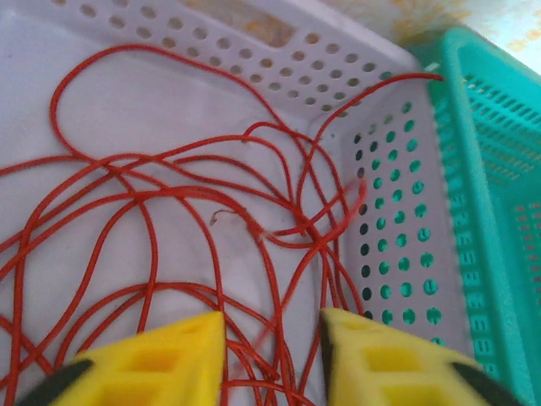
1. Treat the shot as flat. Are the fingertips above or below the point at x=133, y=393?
Above
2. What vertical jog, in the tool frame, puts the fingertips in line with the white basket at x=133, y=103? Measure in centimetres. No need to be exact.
Up: 4 cm
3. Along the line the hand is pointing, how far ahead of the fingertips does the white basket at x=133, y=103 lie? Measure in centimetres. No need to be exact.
13 cm
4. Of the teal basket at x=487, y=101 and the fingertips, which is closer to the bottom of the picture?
The fingertips
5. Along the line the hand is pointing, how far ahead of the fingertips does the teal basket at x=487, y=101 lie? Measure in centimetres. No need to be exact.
19 cm
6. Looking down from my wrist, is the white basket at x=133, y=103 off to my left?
Yes
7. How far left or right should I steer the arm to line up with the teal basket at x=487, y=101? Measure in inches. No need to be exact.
Right: 6 in
